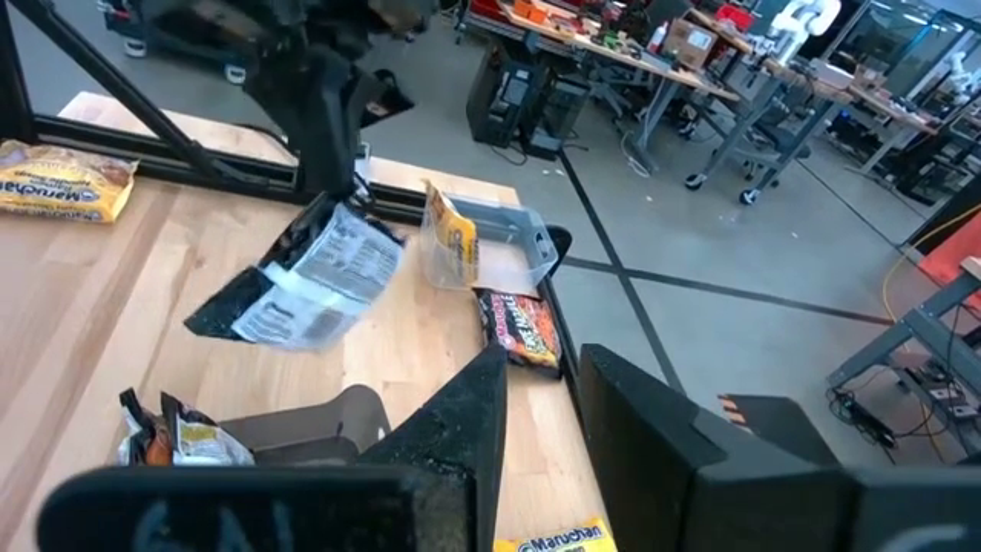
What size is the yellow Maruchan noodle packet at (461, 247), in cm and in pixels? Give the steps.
Physical span ≈ 13.7 cm
Opposite edges: (442, 193), (473, 281)
Apparent span = √((473 - 442)² + (281 - 193)²) = 93 px
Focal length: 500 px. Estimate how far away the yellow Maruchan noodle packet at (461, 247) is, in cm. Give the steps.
Distance = focal length × physical span / apparent span = 500 × 13.7 / 93 = 73.7 cm
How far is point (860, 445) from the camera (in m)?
2.24
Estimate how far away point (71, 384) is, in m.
0.46
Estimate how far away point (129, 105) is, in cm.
60.7
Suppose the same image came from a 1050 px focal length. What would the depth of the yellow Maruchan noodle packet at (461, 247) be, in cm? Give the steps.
Distance = focal length × physical span / apparent span = 1050 × 13.7 / 93 = 154.7 cm
